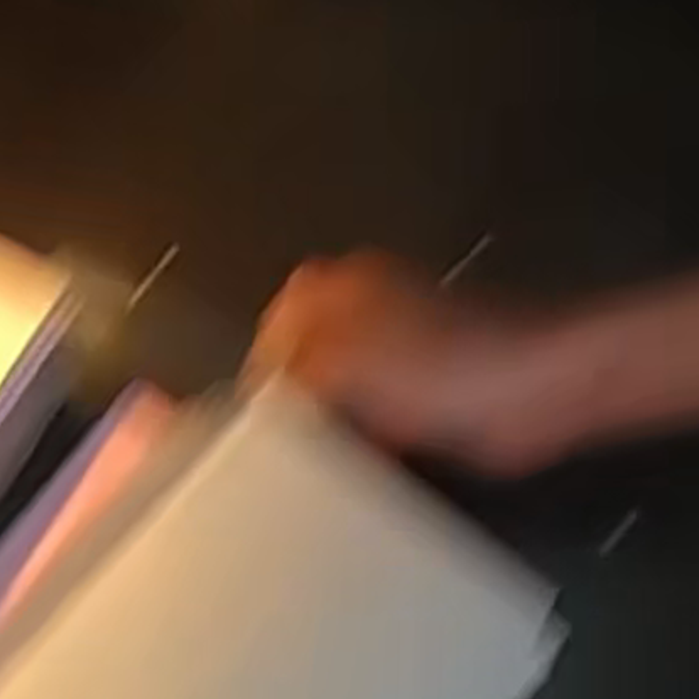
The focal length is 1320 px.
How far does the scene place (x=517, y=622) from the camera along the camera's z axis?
1.628 feet

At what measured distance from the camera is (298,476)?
0.50 metres

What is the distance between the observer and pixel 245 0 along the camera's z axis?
73.4 cm

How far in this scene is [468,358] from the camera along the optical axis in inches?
18.82

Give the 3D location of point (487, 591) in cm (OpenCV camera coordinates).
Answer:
(5.2, 9.2, 50.0)

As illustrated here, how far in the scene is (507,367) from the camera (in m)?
0.47

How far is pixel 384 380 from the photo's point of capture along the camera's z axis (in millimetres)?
489

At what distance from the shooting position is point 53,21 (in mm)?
724

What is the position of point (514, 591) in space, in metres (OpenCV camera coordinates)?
(0.062, 0.092, 0.502)

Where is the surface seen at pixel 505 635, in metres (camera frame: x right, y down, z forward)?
(0.058, 0.107, 0.493)

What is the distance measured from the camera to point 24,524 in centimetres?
54.6

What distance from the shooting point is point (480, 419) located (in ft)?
1.58
